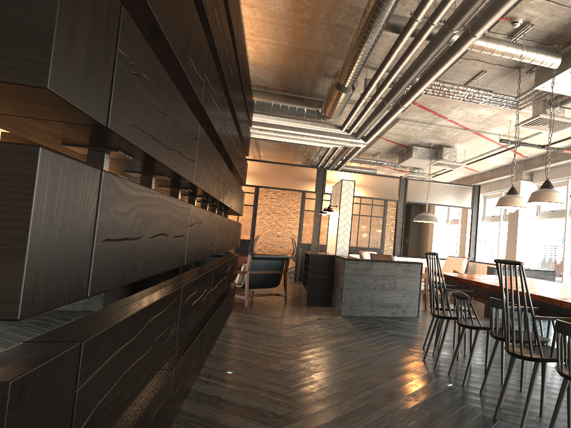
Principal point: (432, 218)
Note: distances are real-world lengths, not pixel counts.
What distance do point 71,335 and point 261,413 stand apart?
1970mm

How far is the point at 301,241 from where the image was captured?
1156 cm

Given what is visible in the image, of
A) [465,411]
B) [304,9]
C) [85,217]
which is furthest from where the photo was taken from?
[304,9]

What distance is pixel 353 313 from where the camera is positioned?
22.0 feet

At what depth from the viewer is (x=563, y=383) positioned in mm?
2571

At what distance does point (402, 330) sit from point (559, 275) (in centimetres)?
454

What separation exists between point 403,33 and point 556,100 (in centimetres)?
260

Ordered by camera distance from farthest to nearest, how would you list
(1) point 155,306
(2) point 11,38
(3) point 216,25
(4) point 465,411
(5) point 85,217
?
1. (4) point 465,411
2. (3) point 216,25
3. (1) point 155,306
4. (5) point 85,217
5. (2) point 11,38

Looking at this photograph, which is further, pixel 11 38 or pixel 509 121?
pixel 509 121

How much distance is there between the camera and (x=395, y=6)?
344cm

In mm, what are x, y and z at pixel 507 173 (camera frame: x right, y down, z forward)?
(1751, -1062, 10919)

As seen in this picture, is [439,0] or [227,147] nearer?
[227,147]

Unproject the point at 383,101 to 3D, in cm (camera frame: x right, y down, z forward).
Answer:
(-58, -138, 545)

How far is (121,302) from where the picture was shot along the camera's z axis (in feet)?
4.81

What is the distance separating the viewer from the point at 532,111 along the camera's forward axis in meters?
5.96

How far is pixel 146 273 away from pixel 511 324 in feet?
7.19

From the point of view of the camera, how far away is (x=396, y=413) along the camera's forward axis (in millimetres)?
2973

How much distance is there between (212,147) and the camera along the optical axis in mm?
2714

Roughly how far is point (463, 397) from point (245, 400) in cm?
149

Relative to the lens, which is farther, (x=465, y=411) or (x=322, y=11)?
(x=322, y=11)

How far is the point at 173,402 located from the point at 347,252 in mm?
5663

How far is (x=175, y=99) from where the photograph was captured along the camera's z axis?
66.4 inches

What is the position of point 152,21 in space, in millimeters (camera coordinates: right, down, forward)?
(-828, -582, 1368)
